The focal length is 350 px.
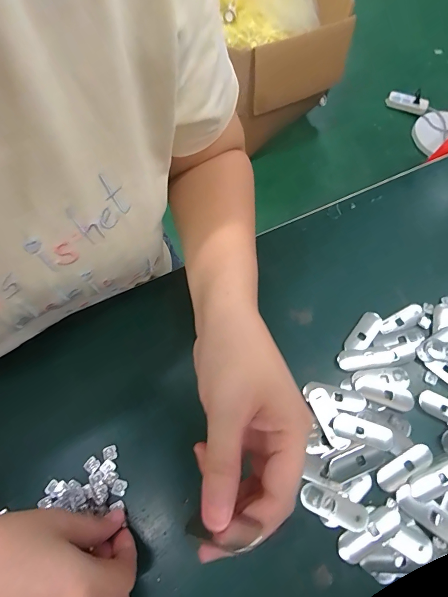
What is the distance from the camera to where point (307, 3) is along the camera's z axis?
1096 mm

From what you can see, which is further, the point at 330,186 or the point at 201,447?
the point at 330,186

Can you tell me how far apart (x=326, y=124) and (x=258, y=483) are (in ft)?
5.104

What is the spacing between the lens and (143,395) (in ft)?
1.178

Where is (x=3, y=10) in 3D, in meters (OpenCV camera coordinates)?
(-0.092, -0.121, 0.148)

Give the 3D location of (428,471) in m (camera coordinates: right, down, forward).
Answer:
(0.161, 0.136, 0.277)

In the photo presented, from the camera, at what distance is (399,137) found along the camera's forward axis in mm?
1383

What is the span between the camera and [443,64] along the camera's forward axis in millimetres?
1555

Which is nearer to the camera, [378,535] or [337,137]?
[378,535]

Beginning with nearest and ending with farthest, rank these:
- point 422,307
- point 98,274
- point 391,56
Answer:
1. point 98,274
2. point 422,307
3. point 391,56

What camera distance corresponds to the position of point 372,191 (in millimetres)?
409

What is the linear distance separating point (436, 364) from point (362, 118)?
147.3 cm

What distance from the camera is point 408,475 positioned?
277 millimetres

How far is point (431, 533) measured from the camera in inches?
10.20

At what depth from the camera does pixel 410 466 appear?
28.0cm

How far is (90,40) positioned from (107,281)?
14.7 cm

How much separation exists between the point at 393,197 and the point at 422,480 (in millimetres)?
294

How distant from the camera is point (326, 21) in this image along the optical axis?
120.1cm

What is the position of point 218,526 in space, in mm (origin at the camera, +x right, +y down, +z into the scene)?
(-3, 107, 166)

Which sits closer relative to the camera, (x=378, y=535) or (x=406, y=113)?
(x=378, y=535)

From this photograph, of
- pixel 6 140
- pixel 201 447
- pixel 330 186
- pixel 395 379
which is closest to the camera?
pixel 6 140

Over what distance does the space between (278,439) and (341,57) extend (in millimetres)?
1430

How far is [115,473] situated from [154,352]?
12.1cm
